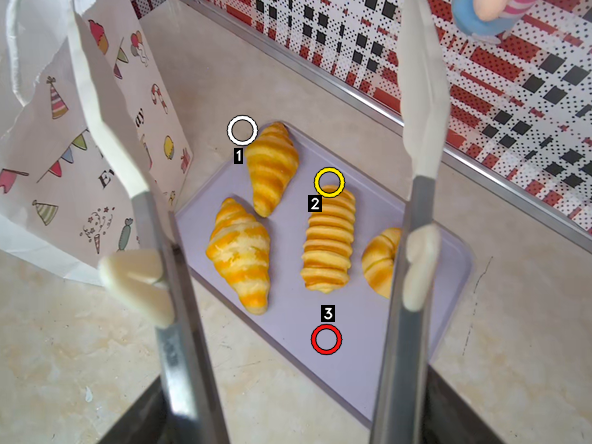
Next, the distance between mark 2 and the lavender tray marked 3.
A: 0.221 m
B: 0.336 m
A
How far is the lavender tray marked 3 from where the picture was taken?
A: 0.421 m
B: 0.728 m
A
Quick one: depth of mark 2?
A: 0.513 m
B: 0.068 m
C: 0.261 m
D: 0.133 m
A
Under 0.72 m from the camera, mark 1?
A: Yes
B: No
A
